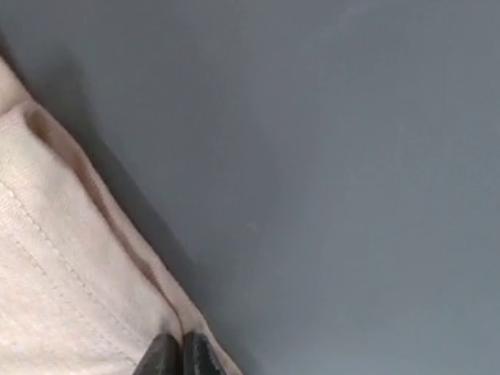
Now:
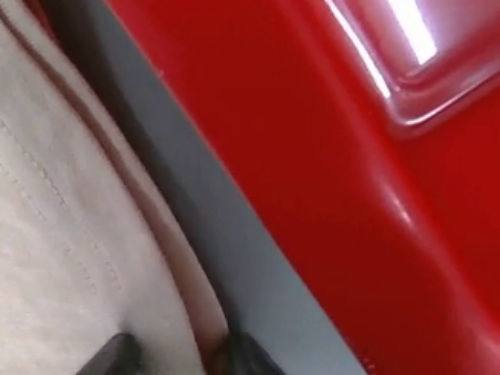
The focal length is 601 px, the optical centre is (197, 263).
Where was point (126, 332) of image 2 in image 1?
on the gripper
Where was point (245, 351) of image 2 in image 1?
on the gripper
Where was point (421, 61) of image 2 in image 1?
out of view
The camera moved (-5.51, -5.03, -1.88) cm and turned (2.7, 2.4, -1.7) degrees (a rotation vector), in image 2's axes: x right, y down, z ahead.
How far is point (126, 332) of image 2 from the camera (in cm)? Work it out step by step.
Same point in image 1: it moves with the camera, so can't triangulate
Depth ~ 14.4 cm
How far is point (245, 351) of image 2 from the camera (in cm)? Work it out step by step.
Same point in image 1: it moves with the camera, so can't triangulate
Depth ~ 12.8 cm
